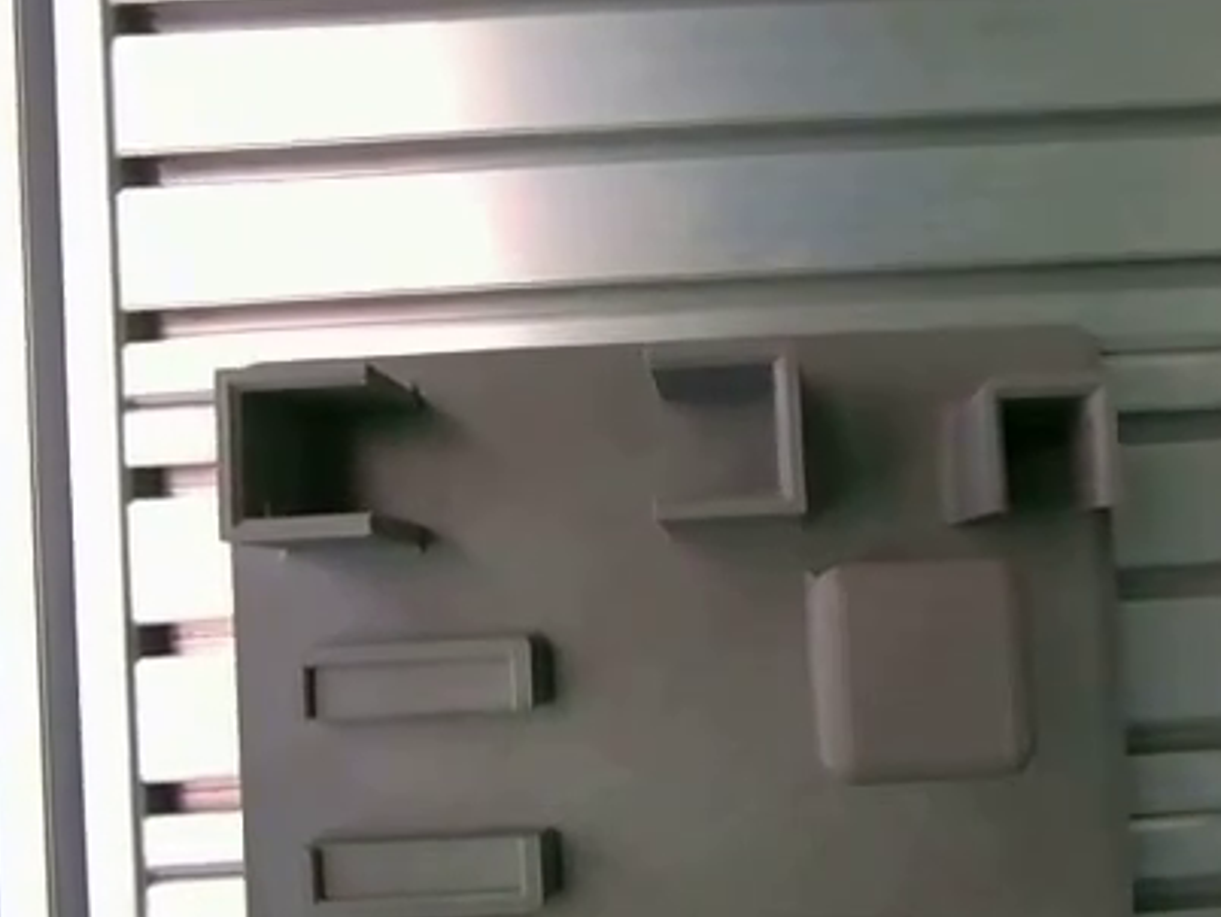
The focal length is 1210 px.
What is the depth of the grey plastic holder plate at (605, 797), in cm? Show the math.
True size ≈ 21.5 cm
Edges: (248, 785), (1119, 743)
Size in the image = √((1119 − 248)² + (785 − 743)²) = 872 px
Distance from the camera = focal length × true size ÷ size in the image = 1210 × 21.5 ÷ 872 = 29.8 cm
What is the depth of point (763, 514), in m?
0.262
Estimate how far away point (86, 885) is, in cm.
29.9
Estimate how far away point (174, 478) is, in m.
0.305
